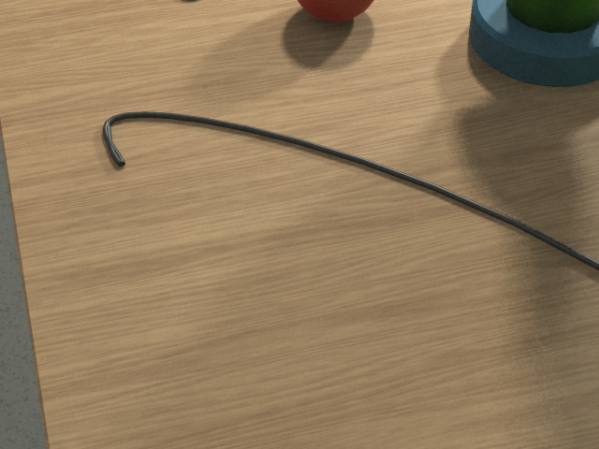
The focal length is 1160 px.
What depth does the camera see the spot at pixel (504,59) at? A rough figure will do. I'd estimate 921 millimetres.
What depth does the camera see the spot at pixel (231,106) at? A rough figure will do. I'd estimate 906 millimetres.
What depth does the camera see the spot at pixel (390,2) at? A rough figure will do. I'd estimate 1011 millimetres.
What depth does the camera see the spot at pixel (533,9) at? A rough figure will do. I'd estimate 910 millimetres.
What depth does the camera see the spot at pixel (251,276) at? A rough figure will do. I'd estimate 773 millimetres.
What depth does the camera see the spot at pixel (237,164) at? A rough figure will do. I'd estimate 856 millimetres.
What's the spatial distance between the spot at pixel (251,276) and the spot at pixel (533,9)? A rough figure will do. That's roughly 327 millimetres.
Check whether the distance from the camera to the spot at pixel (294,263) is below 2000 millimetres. yes
